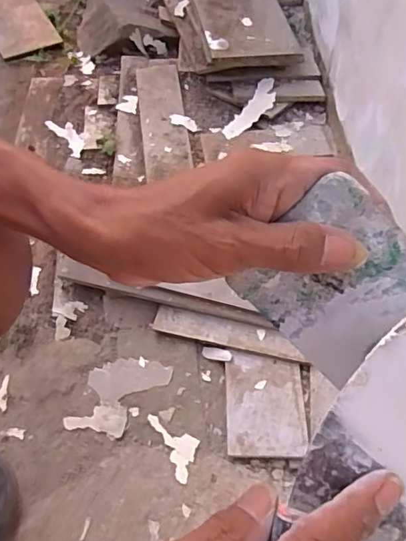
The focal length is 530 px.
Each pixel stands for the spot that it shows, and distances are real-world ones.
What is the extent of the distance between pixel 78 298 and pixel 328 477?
0.532 meters

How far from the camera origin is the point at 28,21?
109.8 cm

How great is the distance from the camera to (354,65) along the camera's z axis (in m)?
0.770

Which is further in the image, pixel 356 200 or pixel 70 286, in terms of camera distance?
pixel 70 286

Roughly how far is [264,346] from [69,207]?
1.474ft

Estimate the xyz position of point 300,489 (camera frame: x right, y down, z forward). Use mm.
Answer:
(41, 93, 240)

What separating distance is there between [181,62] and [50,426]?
67.5 cm

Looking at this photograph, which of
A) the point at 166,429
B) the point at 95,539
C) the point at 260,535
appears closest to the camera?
the point at 260,535

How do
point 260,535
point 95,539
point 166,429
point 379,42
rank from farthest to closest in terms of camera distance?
point 379,42, point 166,429, point 95,539, point 260,535

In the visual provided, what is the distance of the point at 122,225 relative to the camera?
237mm

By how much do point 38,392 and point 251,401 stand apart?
25.8 cm

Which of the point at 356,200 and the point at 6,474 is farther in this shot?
the point at 6,474

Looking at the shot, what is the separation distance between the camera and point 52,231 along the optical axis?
0.832ft

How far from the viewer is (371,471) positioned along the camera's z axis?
0.237 meters

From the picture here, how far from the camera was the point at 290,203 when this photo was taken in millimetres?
247

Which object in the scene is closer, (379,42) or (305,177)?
(305,177)

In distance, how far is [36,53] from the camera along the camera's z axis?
104.3 cm

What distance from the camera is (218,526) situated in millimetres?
235

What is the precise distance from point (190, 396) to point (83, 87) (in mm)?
639

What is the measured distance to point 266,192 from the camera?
0.237 metres

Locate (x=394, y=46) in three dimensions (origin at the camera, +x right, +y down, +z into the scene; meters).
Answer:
(0.238, -0.284, 0.673)

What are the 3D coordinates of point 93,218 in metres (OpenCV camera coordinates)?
(-0.052, -0.025, 0.243)

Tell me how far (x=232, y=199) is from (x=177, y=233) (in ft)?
0.096
